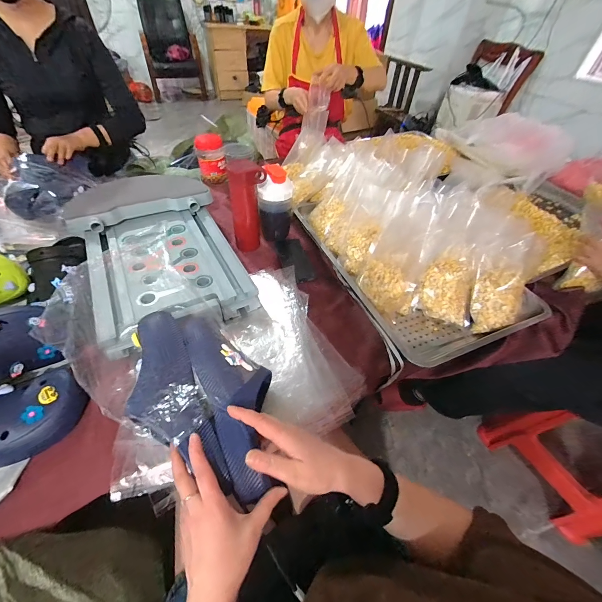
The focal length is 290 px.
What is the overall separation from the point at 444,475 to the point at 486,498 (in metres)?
0.148

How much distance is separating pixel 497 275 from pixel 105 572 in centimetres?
91.9

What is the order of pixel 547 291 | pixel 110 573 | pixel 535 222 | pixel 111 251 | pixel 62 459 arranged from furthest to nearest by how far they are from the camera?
pixel 535 222, pixel 547 291, pixel 111 251, pixel 110 573, pixel 62 459

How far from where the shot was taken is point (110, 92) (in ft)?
3.560

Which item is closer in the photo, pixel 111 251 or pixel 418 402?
pixel 111 251

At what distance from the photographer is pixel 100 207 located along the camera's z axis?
85.9cm

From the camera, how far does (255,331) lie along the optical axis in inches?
23.09

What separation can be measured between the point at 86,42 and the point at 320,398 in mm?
1369

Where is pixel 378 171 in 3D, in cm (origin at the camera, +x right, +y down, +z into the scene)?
(21.4, -35.8, 81.1)

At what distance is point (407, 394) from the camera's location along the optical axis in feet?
4.067

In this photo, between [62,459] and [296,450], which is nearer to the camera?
[296,450]

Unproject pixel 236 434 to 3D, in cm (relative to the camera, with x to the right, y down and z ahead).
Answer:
(-8.4, 17.5, 38.4)

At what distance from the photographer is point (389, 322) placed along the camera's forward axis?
62.8 centimetres

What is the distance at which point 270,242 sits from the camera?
0.821 metres

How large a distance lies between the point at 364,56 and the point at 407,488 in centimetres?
147.1

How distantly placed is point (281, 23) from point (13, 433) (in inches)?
60.86

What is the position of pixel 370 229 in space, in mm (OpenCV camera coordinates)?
(166, -171, 696)

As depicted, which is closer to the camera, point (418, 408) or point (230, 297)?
point (230, 297)

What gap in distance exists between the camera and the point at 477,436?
1.239 metres

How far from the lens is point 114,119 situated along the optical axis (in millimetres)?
1135

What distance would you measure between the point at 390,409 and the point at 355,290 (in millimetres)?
825

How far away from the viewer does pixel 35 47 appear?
0.915m

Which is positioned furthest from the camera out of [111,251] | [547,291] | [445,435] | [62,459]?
[445,435]
